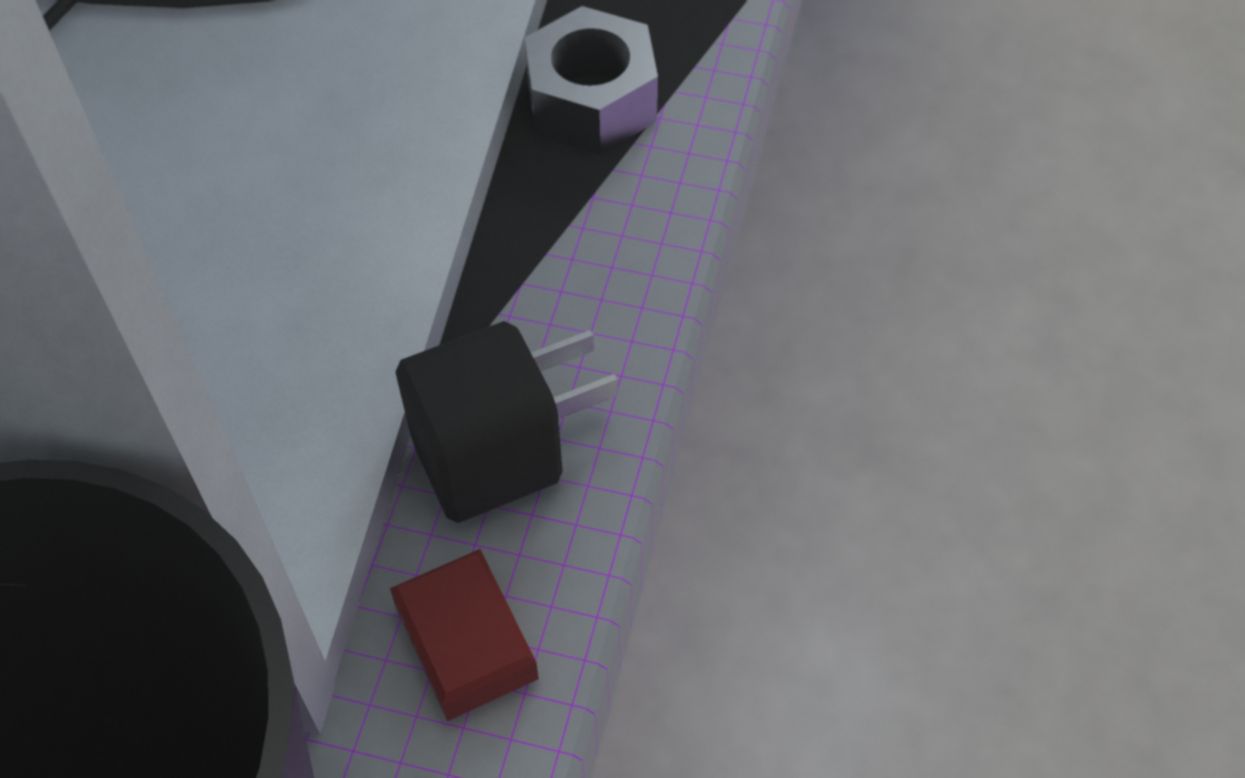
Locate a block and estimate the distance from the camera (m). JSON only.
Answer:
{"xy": [464, 634], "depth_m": 0.312}

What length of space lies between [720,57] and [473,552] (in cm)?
16.6

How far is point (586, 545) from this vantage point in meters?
0.336

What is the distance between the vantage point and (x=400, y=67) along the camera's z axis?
399 millimetres

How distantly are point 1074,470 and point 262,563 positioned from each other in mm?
1161

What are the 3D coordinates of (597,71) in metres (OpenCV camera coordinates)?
(-0.007, -0.085, 0.411)

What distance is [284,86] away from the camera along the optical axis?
1.300ft

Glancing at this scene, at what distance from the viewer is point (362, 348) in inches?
13.84

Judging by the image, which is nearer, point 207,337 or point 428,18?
point 207,337

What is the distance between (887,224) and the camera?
147.7 cm

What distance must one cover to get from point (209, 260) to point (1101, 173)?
4.235 ft

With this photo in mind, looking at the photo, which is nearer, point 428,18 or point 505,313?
point 505,313

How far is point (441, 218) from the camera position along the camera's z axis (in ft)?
1.221

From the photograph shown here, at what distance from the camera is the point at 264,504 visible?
12.99 inches

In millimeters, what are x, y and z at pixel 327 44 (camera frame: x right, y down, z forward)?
(-78, -91, 404)

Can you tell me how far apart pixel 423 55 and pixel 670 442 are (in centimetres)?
12.7

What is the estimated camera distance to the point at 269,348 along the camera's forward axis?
35.2 cm

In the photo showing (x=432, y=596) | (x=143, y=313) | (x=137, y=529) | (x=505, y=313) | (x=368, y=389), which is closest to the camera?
(x=143, y=313)

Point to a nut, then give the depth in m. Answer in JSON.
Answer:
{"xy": [591, 54], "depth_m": 0.406}
